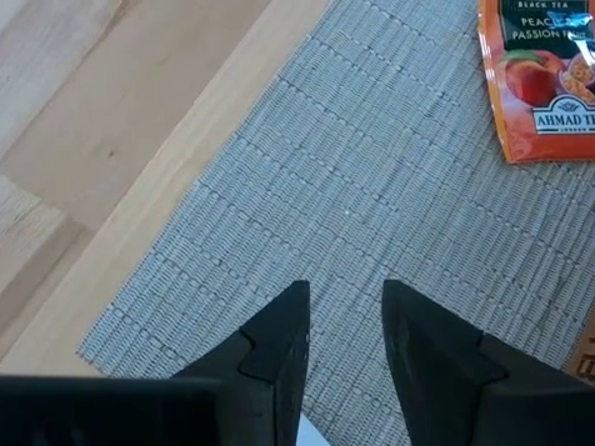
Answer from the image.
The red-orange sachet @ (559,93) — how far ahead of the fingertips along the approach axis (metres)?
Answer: around 0.092 m
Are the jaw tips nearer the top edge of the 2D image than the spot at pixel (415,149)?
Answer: no
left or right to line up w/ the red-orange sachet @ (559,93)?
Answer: right
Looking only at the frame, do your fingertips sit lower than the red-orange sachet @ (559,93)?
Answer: yes
